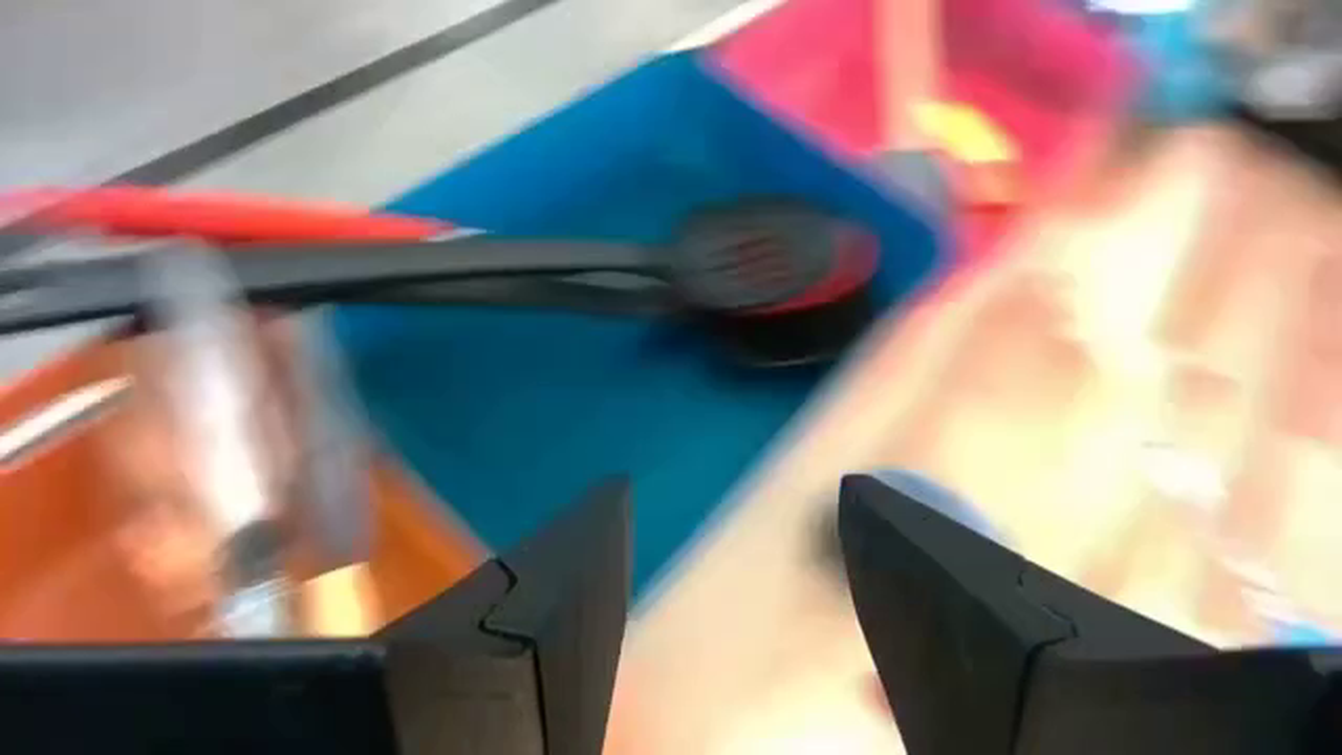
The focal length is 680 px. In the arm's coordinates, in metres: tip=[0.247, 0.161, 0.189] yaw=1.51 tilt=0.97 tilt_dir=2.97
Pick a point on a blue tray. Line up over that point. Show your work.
Blue tray: at (529, 401)
Going straight down, the gripper lands at: (628, 707)
Offset right in the picture ≈ -0.053 m
Offset up in the picture ≈ 0.126 m
Picture right, in the arm's axes = (cos(yaw), sin(yaw)) = (cos(1.51), sin(1.51)) = (0.061, 0.998)
Picture up, in the arm's axes = (-sin(yaw), cos(yaw)) = (-0.998, 0.061)
Move = offset right × picture right + offset up × picture up = -0.053 × (0.061, 0.998) + 0.126 × (-0.998, 0.061) = (-0.129, -0.045) m
Goal = tip + move = (0.247, 0.161) + (-0.129, -0.045) = (0.118, 0.116) m
Distance to move = √((-0.129)² + (-0.045)²) = 0.137 m
Already lined up (within 0.02 m)? 0.137 ≥ 0.02, so no
